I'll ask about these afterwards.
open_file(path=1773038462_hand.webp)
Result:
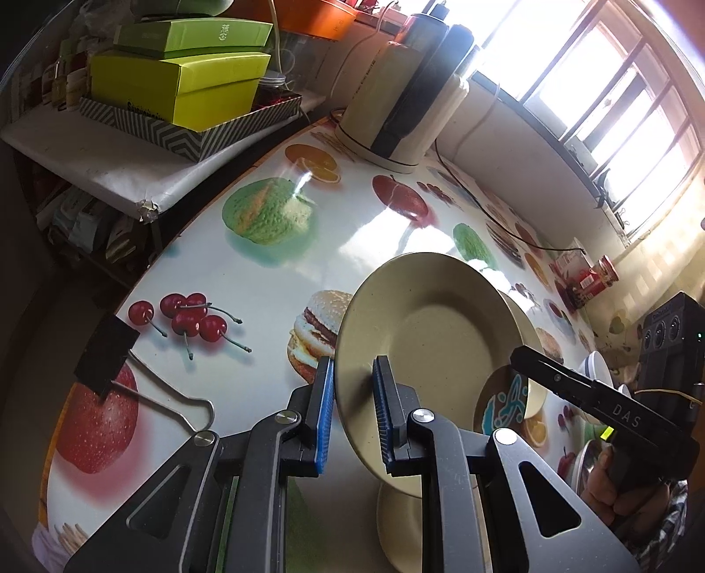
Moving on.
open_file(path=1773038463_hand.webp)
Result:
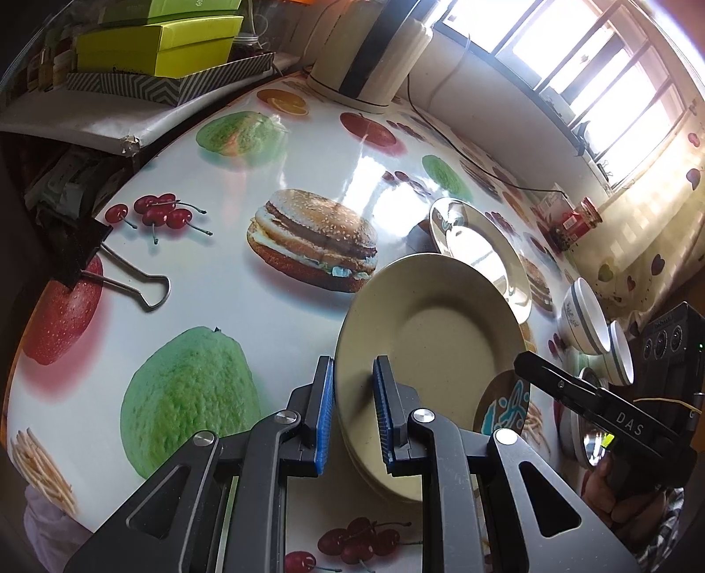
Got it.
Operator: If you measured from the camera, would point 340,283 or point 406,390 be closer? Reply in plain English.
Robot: That would be point 406,390.
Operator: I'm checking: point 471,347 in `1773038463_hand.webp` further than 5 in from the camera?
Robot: yes
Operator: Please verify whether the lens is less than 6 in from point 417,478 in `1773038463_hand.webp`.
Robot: yes
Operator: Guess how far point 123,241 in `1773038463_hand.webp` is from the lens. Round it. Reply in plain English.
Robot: Estimated at 5 in.
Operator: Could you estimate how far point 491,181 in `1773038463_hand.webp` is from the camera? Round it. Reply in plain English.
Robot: Approximately 17 in.
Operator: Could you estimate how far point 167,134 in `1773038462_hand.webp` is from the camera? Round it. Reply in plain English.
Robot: The depth is 8 in.
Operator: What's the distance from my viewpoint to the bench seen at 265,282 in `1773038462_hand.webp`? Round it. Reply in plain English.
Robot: Approximately 7 in.
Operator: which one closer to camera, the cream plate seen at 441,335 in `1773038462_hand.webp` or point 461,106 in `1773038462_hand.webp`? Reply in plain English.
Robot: That would be the cream plate seen at 441,335 in `1773038462_hand.webp`.
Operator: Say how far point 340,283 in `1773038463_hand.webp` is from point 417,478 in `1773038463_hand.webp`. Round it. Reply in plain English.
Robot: The distance is about 5 in.
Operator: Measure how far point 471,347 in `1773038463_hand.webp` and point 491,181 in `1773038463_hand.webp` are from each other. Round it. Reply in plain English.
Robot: Just about 17 in.
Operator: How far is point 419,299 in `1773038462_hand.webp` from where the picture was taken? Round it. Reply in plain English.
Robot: Roughly 6 in from the viewpoint.
